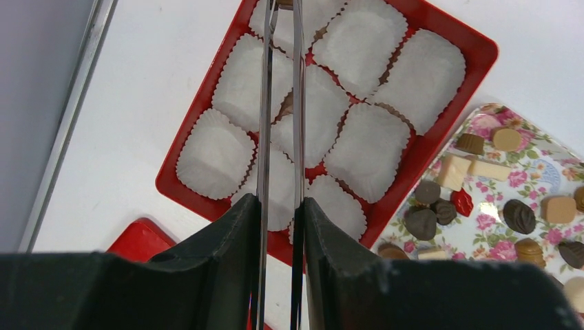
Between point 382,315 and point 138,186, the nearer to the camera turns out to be point 382,315.
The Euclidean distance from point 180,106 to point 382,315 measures 12.8in.
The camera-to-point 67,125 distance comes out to 13.2in.
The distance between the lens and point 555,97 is 11.4in.
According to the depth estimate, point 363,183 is 11.8in from the camera.
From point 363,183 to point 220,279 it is 9.6in.
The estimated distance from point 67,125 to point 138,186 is 4.3in.
